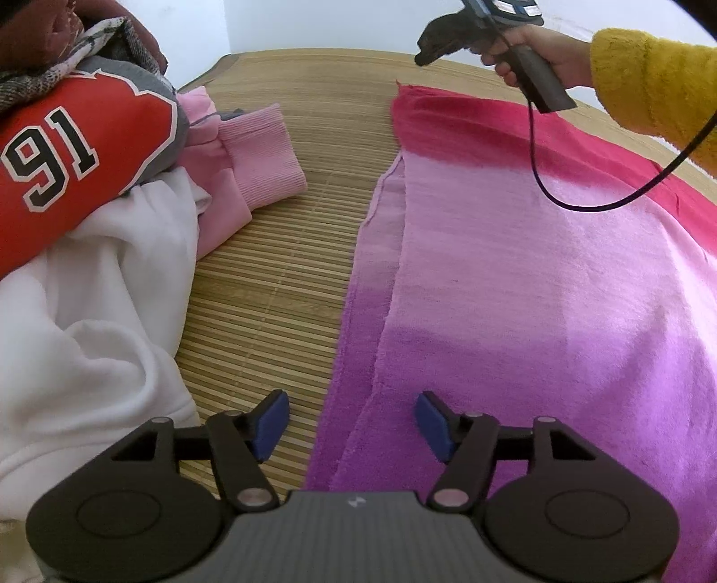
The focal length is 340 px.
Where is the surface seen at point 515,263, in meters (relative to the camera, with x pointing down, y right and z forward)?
(-0.037, 0.109, 0.216)

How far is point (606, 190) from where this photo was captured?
0.267m

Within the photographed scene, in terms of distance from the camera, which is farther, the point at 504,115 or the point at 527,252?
the point at 504,115

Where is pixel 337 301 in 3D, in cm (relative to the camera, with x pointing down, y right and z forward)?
(-1.0, -1.5, 20.7)

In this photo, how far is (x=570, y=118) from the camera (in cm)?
36.9

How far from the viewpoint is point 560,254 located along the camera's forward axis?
22.0 centimetres

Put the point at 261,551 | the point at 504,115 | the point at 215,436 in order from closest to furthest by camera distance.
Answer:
1. the point at 261,551
2. the point at 215,436
3. the point at 504,115

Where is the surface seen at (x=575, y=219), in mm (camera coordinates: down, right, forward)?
(-86, 190, 241)

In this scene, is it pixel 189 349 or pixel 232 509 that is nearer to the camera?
pixel 232 509

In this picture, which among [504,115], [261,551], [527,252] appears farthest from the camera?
[504,115]

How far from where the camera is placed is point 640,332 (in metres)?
0.179

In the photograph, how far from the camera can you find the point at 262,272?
0.724 feet

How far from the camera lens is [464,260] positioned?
21.8 cm

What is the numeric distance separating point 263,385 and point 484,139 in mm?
311

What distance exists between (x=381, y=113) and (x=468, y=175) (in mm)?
146

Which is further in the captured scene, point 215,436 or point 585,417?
point 585,417

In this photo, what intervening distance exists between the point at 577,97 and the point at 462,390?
637 millimetres

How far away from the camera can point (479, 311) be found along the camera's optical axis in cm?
19.7

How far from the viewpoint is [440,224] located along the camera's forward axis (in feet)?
0.776

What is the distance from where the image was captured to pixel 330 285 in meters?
0.214

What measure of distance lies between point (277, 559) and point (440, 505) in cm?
3.3

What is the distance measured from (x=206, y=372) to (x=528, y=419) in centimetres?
18.8

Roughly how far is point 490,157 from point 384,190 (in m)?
0.122
